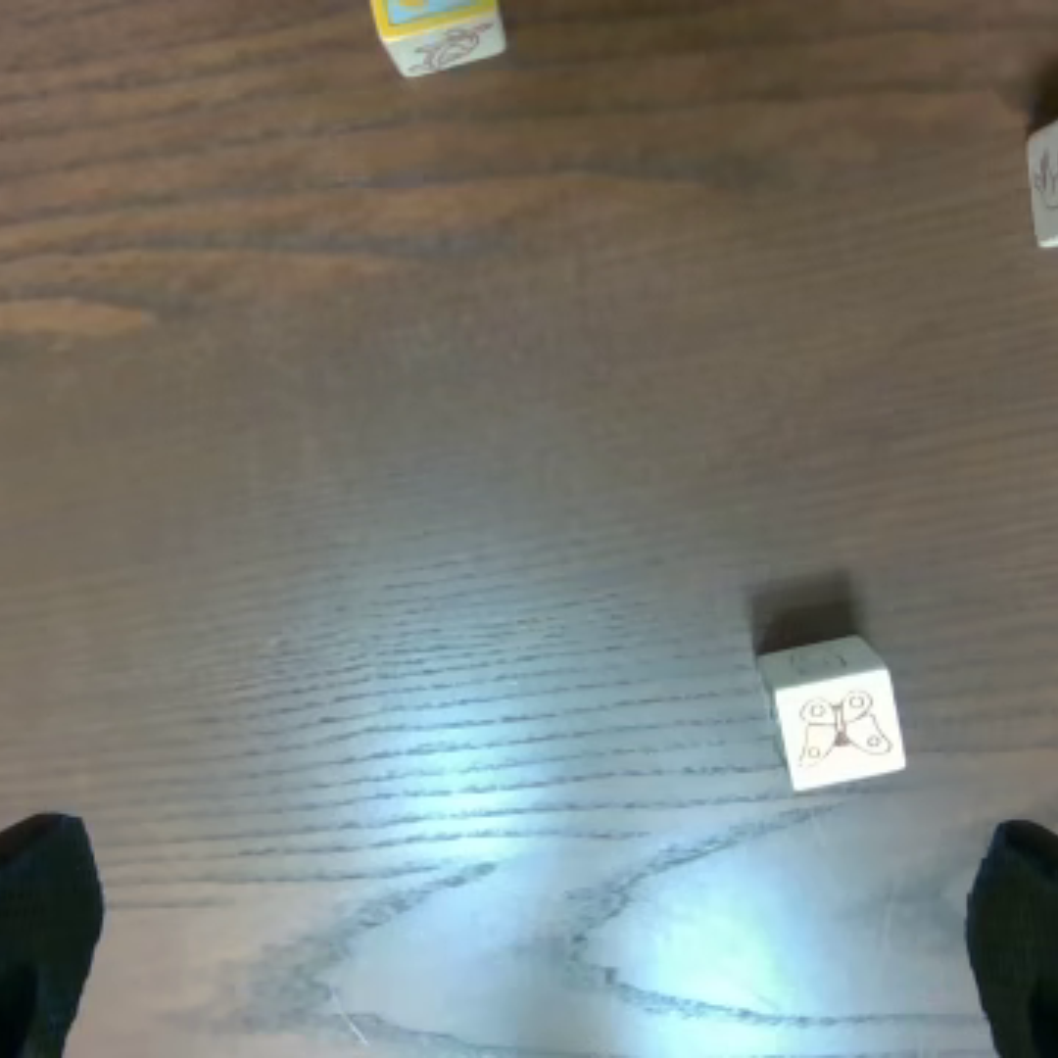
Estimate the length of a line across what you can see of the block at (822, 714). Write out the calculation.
Physical span ≈ 3.0 cm
Edge pixels: (780, 724), (895, 699)
Span in the image = √((895 - 780)² + (724 - 699)²) = 118 px
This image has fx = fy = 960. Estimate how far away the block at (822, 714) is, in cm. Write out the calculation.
Distance from the camera = focal length × physical span / span in the image = 960 × 3.0 / 118 = 24.4 cm
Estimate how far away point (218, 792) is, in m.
0.298
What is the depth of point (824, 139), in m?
0.255
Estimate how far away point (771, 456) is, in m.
0.270
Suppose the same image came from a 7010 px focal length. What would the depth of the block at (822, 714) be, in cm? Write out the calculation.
Distance from the camera = focal length × physical span / span in the image = 7010 × 3.0 / 118 = 178.2 cm
